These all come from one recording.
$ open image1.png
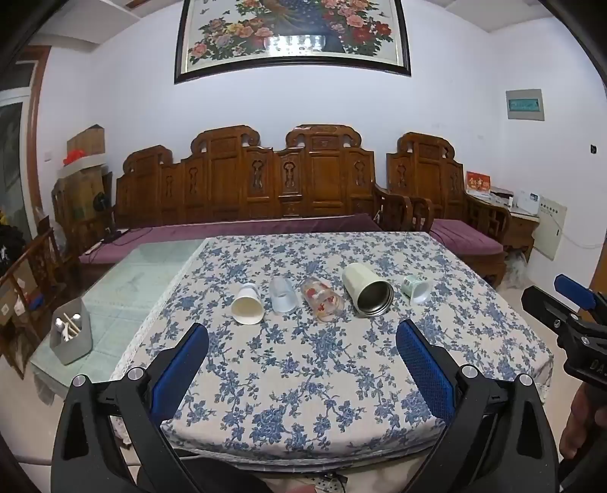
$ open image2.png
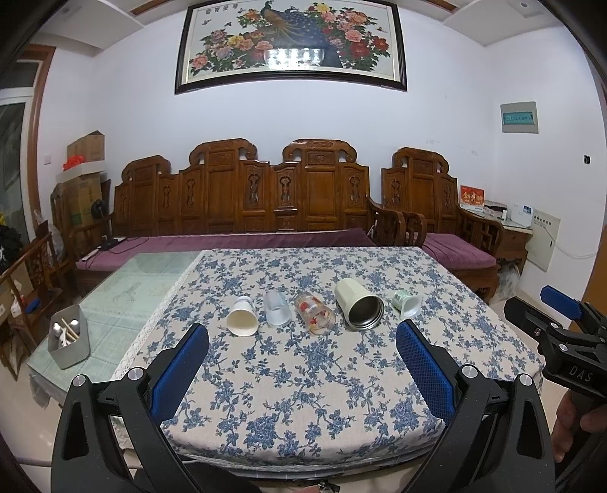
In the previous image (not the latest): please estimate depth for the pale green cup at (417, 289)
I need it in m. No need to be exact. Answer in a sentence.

Along the camera's viewing axis, the pale green cup at (417, 289) is 0.5 meters out.

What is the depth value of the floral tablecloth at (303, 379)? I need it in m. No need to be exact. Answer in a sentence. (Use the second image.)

The range from the camera to the floral tablecloth at (303, 379) is 0.4 meters.

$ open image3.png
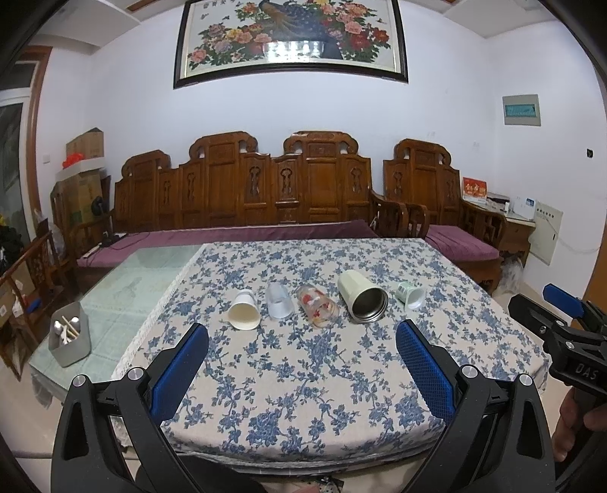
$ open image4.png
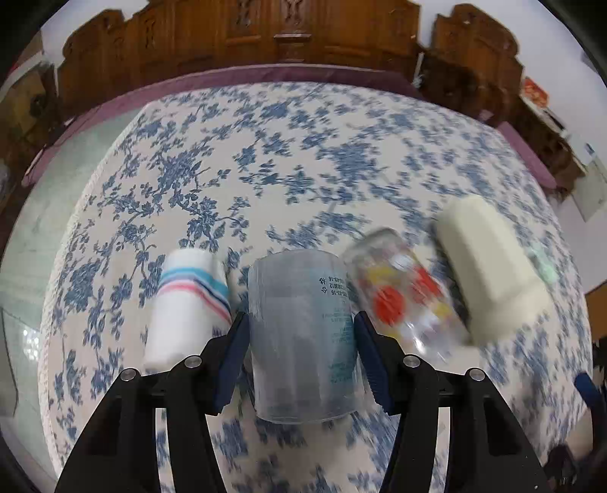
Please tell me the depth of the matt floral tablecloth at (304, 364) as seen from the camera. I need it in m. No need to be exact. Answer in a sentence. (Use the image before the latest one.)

From where the picture was taken, the matt floral tablecloth at (304, 364) is about 0.4 meters away.

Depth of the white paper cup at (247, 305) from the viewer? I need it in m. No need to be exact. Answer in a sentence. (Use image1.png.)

The distance between the lens and the white paper cup at (247, 305) is 0.5 meters.

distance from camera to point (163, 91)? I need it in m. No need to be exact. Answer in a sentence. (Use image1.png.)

From the lens, point (163, 91) is about 1.2 meters away.

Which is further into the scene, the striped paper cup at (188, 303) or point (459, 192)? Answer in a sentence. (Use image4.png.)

Measured from the camera, the farther of the striped paper cup at (188, 303) and point (459, 192) is point (459, 192).

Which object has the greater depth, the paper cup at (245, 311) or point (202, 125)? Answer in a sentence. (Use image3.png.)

Seen from the camera, of the paper cup at (245, 311) and point (202, 125) the further one is point (202, 125).

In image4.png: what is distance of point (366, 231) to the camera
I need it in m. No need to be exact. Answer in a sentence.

Point (366, 231) has a depth from the camera of 0.2 meters.

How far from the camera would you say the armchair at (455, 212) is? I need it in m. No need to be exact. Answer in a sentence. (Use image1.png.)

From where the picture was taken, the armchair at (455, 212) is about 1.6 meters away.

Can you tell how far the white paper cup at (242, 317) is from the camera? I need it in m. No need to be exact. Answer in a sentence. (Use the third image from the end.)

The picture puts the white paper cup at (242, 317) at a depth of 0.5 meters.

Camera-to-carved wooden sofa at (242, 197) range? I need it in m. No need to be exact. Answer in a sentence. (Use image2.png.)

The depth of the carved wooden sofa at (242, 197) is 1.6 meters.

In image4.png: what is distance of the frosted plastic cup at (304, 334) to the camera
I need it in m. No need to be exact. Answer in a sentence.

The range from the camera to the frosted plastic cup at (304, 334) is 0.1 meters.

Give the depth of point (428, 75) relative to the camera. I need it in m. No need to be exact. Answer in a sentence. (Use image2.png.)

The camera sees point (428, 75) at a depth of 1.3 meters.

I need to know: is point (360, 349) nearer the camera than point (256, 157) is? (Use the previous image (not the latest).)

Yep.

